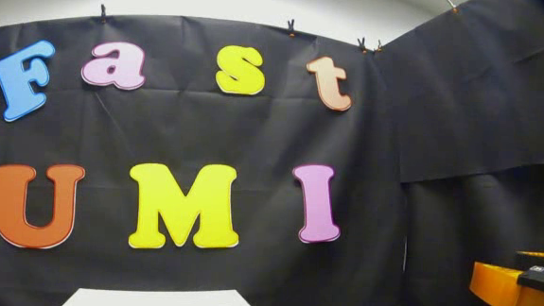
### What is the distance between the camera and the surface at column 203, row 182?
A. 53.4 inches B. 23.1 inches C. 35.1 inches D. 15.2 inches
C

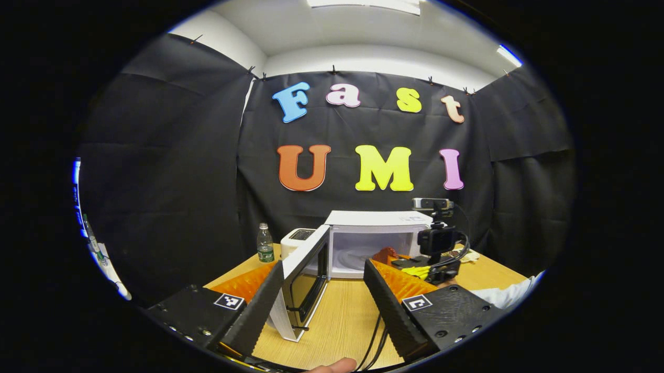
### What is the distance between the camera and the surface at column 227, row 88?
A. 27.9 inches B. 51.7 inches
A

